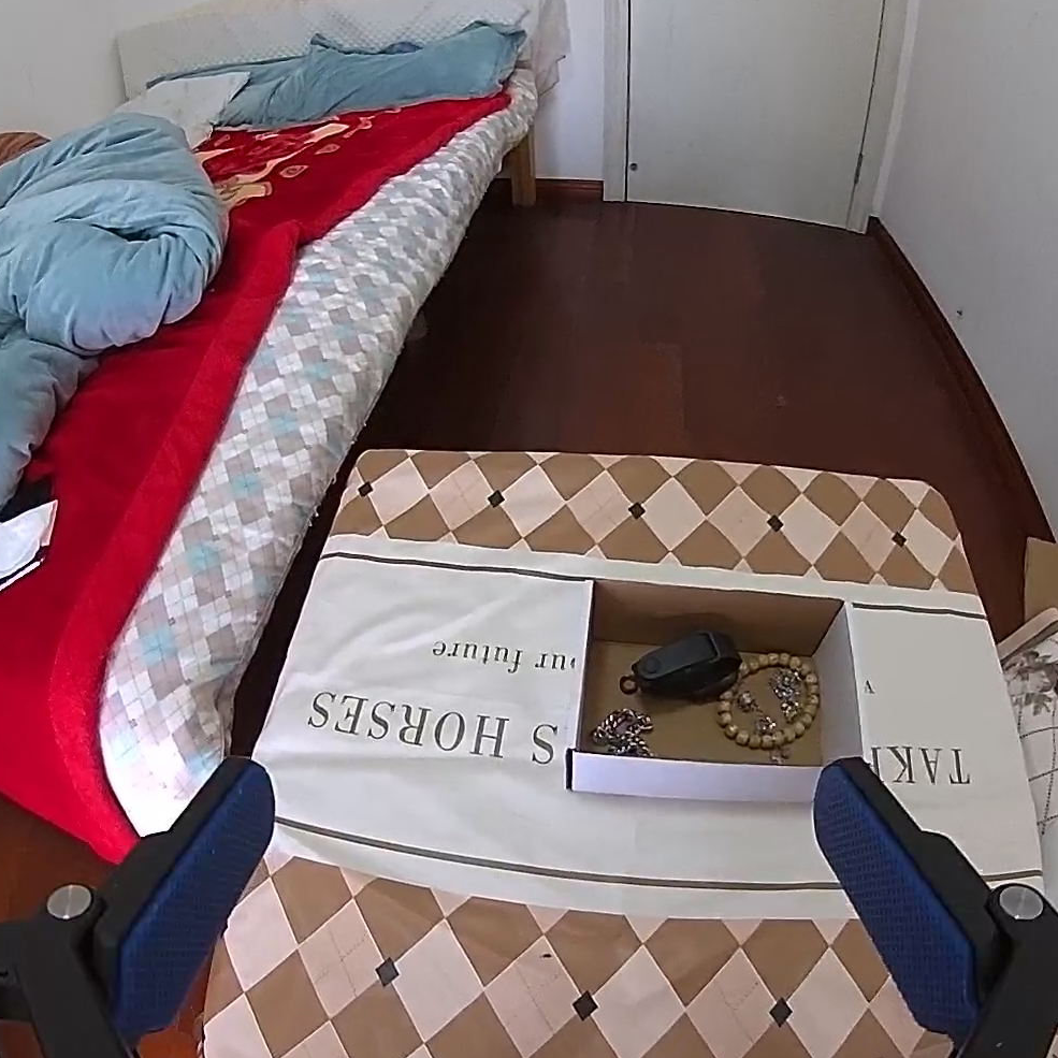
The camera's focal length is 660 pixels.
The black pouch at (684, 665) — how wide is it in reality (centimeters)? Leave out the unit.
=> 7.2
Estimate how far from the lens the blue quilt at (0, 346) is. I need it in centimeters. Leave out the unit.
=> 57.8
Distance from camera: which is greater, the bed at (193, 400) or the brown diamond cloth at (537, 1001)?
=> bed
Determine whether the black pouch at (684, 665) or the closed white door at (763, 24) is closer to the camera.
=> black pouch
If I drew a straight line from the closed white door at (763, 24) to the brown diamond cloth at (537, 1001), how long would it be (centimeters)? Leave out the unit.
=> 229.3
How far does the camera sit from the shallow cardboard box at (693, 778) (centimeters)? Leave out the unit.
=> 36.9
